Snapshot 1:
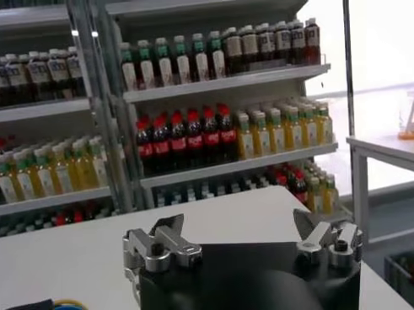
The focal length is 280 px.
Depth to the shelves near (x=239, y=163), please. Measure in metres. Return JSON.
{"answer_m": 1.21}
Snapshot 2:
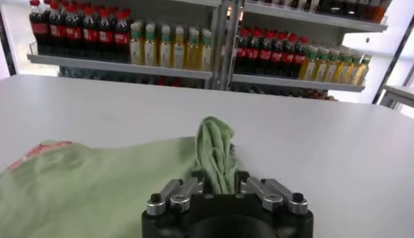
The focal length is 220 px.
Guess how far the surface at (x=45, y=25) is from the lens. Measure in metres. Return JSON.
{"answer_m": 0.98}
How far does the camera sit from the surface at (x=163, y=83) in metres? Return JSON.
{"answer_m": 1.26}
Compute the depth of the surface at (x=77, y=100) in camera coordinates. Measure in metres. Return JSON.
{"answer_m": 0.48}
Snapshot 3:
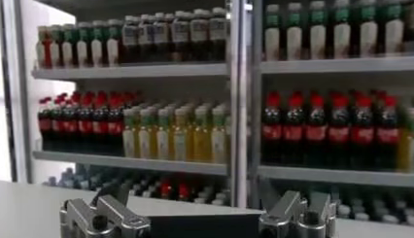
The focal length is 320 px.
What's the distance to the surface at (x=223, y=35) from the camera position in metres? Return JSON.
{"answer_m": 1.17}
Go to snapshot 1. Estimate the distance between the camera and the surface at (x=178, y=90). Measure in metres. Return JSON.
{"answer_m": 1.16}
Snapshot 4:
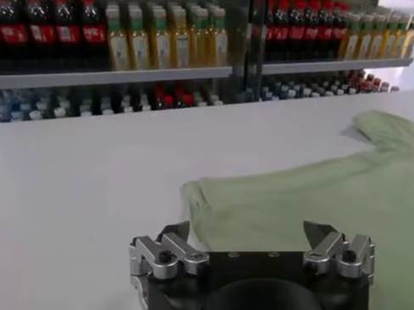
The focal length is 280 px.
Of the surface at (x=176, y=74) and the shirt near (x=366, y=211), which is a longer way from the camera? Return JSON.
{"answer": "surface at (x=176, y=74)"}
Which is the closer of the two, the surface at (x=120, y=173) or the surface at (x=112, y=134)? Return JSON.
{"answer": "surface at (x=120, y=173)"}
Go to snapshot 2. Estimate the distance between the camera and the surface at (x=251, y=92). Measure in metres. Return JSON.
{"answer_m": 1.41}
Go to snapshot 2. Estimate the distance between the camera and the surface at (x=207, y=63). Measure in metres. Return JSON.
{"answer_m": 1.16}
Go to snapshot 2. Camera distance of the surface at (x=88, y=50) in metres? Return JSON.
{"answer_m": 1.06}
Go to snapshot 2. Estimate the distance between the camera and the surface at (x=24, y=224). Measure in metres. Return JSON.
{"answer_m": 0.19}
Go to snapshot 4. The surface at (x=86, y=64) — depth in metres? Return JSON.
{"answer_m": 0.97}
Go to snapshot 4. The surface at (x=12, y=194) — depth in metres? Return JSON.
{"answer_m": 0.34}
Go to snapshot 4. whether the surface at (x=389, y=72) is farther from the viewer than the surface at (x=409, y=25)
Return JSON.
{"answer": true}
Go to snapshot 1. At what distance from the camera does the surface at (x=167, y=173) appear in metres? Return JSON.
{"answer_m": 1.21}
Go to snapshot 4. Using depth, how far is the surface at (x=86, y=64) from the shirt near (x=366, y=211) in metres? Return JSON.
{"answer_m": 0.95}
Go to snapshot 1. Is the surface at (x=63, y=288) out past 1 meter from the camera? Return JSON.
{"answer": false}
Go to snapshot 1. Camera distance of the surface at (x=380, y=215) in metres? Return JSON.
{"answer_m": 1.84}
